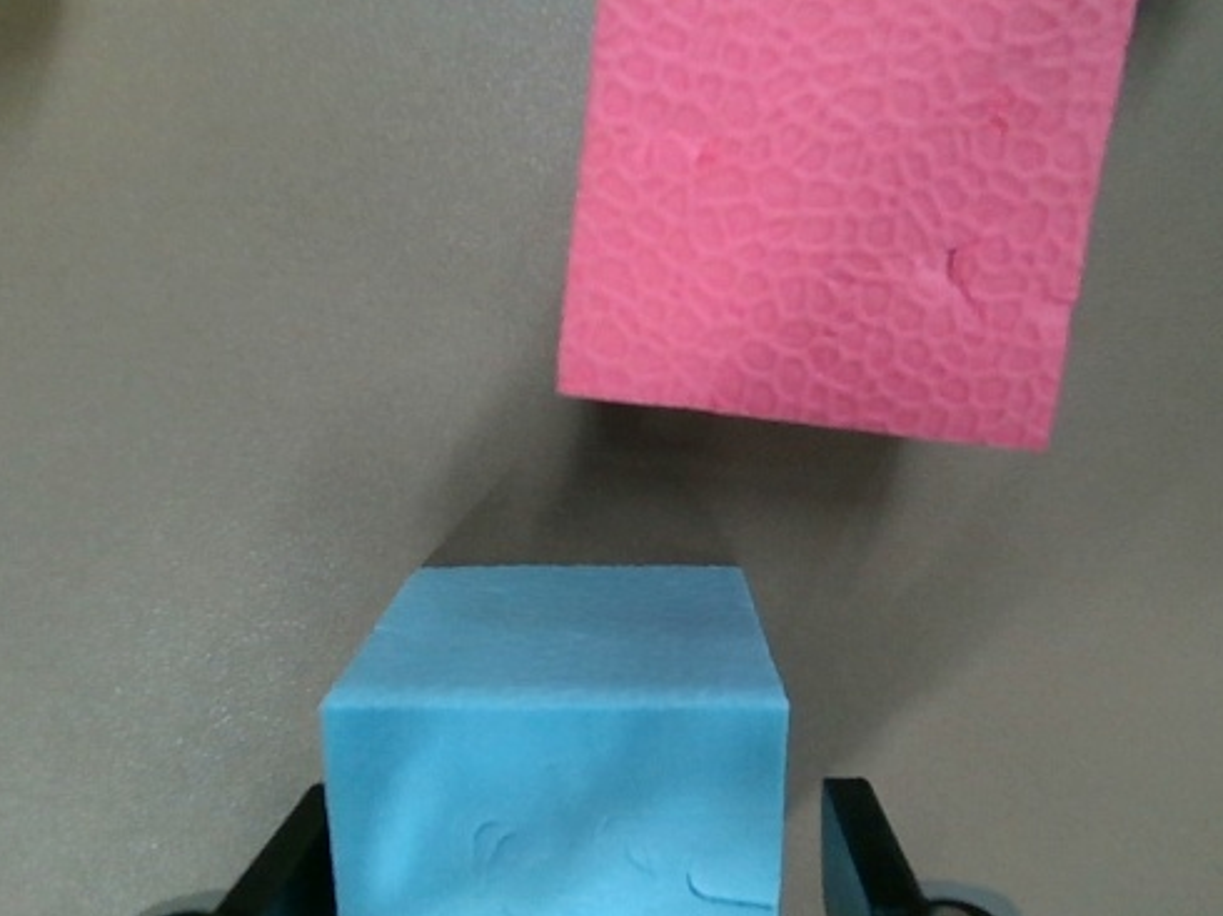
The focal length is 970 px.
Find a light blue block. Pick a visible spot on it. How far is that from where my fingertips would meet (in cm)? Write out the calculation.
Where the fingertips would meet: at (590, 812), depth: about 16.4 cm
Light blue block: at (557, 742), depth: about 12.1 cm
Ahead = object depth - fingertip depth = 12.1 - 16.4 = -4.3 cm
Right of the fingertips: about -0.1 cm
Down from the fingertips: about -2.4 cm
Total distance = sqrt(ahead^2 + right^2 + down^2) = sqrt((-4.3)^2 + (-0.1)^2 + (-2.4)^2) = 4.9 cm
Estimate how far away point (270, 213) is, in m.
0.165
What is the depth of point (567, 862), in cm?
12.4
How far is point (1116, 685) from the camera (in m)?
0.183
